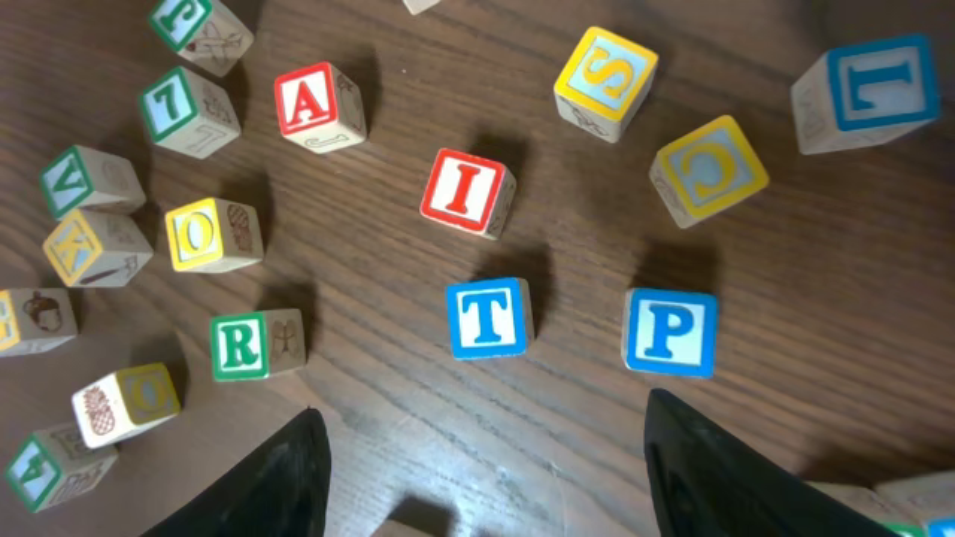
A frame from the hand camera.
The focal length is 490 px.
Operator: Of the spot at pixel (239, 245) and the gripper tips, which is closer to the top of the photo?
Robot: the spot at pixel (239, 245)
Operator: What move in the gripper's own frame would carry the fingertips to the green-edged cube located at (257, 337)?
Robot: left 9.7 centimetres, down 4.8 centimetres and forward 11.2 centimetres
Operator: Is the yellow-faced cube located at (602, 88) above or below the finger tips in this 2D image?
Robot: above
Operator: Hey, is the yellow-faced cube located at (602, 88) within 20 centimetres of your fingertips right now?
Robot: yes
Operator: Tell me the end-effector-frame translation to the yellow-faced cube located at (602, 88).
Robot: right 4.9 centimetres, up 5.6 centimetres and forward 12.6 centimetres
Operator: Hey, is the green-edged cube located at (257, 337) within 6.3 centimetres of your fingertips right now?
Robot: no
